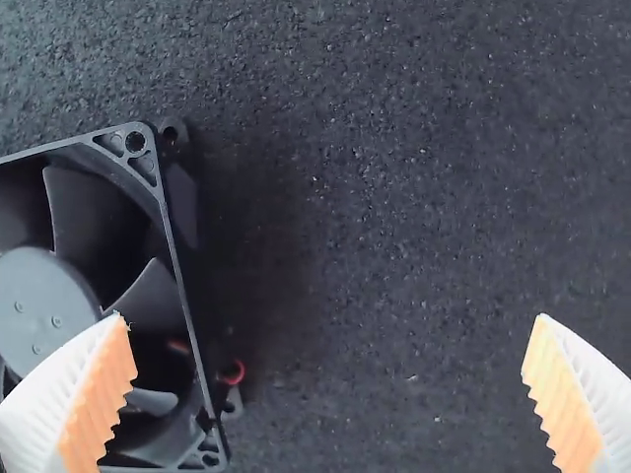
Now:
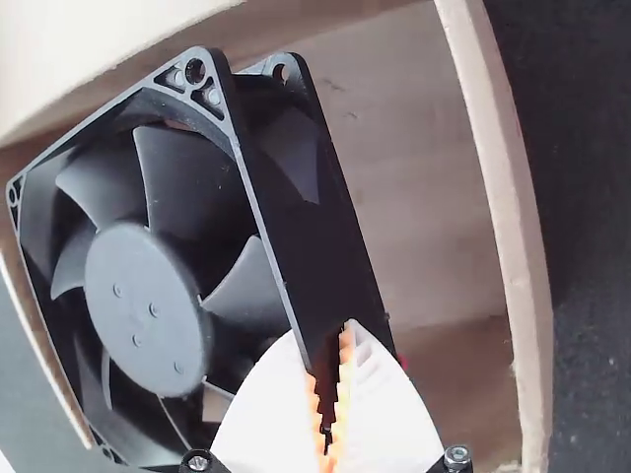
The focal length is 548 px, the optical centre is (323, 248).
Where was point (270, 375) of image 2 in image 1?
out of view
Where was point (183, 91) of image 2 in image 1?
moved
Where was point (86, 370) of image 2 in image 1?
out of view
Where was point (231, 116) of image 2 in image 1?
moved
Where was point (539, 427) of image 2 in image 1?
out of view
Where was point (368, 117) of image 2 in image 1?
out of view
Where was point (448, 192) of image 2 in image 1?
out of view
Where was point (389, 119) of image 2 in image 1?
out of view
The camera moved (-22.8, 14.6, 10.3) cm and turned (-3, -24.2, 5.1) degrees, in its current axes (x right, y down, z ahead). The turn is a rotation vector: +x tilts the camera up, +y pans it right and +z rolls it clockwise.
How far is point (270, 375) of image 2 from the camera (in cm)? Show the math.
In image 1: out of view, so can't triangulate
Estimated depth: about 12.3 cm
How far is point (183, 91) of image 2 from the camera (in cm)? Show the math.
In image 1: it moved, so can't triangulate
Estimated depth: about 11.4 cm
